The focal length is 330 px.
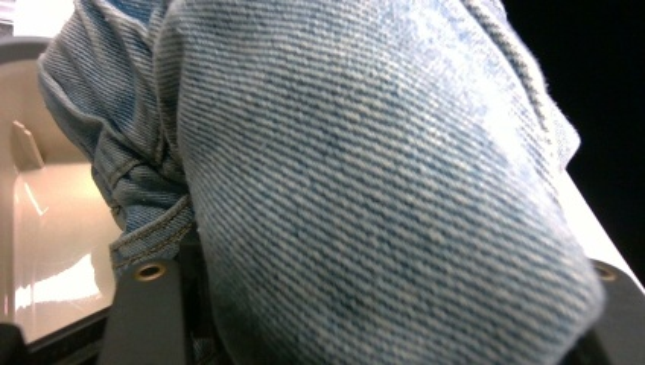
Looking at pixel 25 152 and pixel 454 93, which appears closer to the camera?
pixel 454 93

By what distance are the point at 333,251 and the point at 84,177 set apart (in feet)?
0.71

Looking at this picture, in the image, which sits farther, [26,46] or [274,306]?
[26,46]

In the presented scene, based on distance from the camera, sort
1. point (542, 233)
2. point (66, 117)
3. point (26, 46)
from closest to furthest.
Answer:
point (542, 233), point (66, 117), point (26, 46)

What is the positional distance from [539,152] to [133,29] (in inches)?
4.21

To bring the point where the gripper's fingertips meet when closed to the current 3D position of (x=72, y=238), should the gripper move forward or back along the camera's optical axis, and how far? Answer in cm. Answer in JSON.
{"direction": "forward", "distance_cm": 8.0}

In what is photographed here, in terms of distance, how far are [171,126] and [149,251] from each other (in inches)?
1.76

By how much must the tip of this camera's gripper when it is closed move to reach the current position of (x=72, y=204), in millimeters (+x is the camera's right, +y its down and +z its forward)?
(-164, 6, 88)

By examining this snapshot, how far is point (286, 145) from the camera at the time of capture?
0.07 metres

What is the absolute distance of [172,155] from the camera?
0.10 m

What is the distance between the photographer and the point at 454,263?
55 millimetres

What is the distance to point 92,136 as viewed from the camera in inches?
4.35

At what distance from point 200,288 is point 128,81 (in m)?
0.07

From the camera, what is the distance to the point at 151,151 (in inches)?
4.01

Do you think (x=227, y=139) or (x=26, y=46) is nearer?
(x=227, y=139)

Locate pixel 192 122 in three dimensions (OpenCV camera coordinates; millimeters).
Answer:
(-31, -14, 79)

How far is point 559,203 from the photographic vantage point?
62mm

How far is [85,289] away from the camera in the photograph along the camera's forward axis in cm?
18.5

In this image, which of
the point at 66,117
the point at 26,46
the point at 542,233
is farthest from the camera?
the point at 26,46

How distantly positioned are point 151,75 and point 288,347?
0.266 feet

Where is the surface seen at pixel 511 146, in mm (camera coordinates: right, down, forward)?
(35, -7, 61)

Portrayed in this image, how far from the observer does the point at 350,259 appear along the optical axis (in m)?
0.06

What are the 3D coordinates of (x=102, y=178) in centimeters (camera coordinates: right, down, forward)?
(-7.7, -0.1, 11.5)

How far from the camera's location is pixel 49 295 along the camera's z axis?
17.9 cm

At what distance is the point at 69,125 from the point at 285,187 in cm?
9.4

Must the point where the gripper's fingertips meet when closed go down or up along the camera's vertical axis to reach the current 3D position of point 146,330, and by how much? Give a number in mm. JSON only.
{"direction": "down", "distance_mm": 21}

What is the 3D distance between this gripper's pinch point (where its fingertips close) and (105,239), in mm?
168
